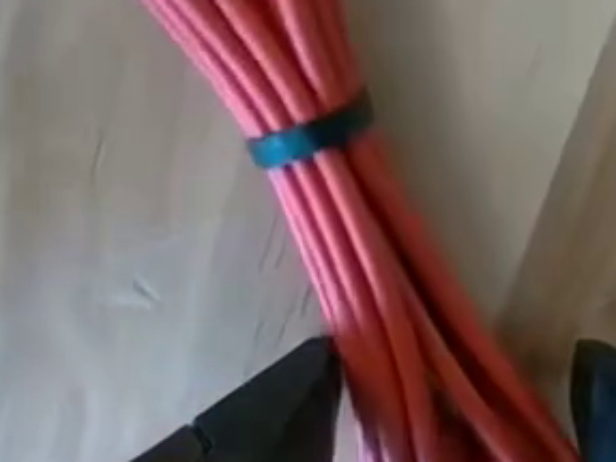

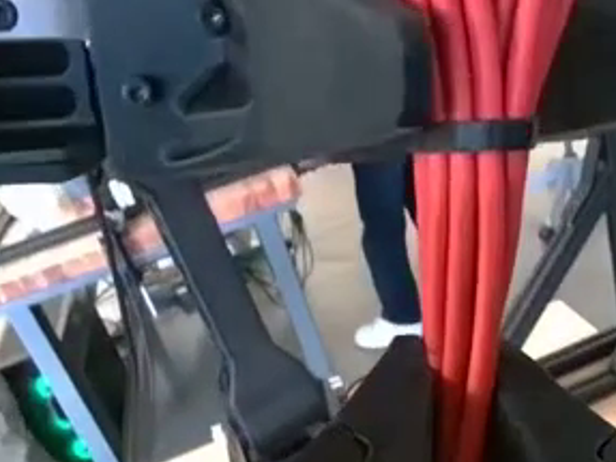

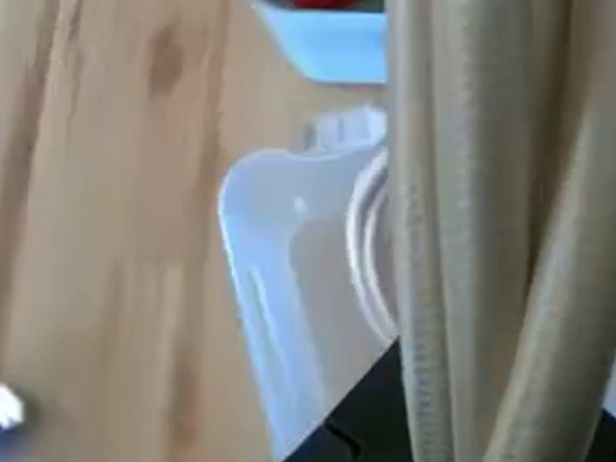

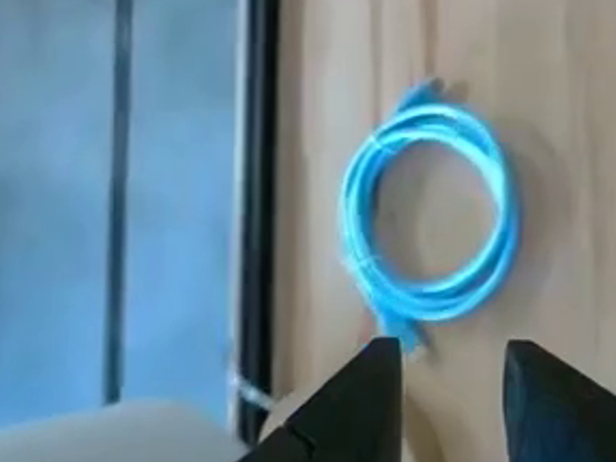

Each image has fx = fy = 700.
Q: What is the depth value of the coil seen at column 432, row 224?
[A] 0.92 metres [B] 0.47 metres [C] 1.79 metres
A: [B] 0.47 metres
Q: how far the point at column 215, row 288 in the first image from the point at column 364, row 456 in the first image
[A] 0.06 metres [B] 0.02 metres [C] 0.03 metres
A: [C] 0.03 metres
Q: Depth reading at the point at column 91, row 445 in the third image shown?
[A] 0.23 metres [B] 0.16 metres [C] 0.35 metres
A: [C] 0.35 metres
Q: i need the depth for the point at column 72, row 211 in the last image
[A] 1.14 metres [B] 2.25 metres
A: [B] 2.25 metres
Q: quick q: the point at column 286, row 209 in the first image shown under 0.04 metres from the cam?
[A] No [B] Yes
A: [A] No
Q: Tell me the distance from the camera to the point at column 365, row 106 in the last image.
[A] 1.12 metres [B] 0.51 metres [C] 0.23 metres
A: [B] 0.51 metres
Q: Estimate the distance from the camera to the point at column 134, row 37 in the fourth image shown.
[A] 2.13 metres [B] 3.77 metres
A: [A] 2.13 metres
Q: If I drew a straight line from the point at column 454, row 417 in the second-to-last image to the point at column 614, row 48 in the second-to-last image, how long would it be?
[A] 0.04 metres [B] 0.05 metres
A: [A] 0.04 metres
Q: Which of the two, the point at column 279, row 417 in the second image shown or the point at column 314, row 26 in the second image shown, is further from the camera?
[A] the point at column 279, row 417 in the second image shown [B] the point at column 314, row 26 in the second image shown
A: [A] the point at column 279, row 417 in the second image shown
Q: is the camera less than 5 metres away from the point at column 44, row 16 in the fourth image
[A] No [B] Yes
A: [B] Yes
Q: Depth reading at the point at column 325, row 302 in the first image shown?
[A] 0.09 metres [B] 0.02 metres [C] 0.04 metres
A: [A] 0.09 metres
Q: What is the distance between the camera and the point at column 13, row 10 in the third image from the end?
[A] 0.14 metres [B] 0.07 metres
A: [A] 0.14 metres
